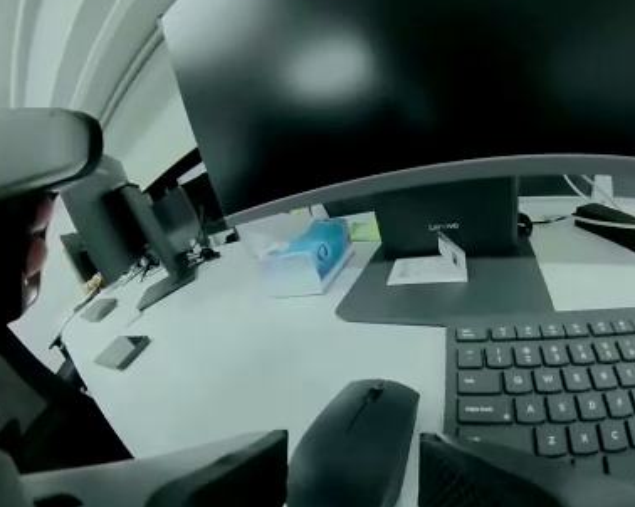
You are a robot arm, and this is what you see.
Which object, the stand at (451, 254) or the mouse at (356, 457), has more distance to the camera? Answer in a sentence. Between the stand at (451, 254) and the mouse at (356, 457), the more distant from the lens is the stand.
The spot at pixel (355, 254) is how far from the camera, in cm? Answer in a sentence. The camera is separated from the spot at pixel (355, 254) by 41.8 cm.
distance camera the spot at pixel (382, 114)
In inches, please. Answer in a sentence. The range from the camera to the spot at pixel (382, 114) is 8.2 in.
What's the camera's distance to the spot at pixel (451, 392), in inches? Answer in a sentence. Seen from the camera, the spot at pixel (451, 392) lies at a depth of 4.9 in.
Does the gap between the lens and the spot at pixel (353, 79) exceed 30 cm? no
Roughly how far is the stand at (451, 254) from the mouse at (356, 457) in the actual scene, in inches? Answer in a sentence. The vector from the stand at (451, 254) to the mouse at (356, 457) has a length of 8.8 in.
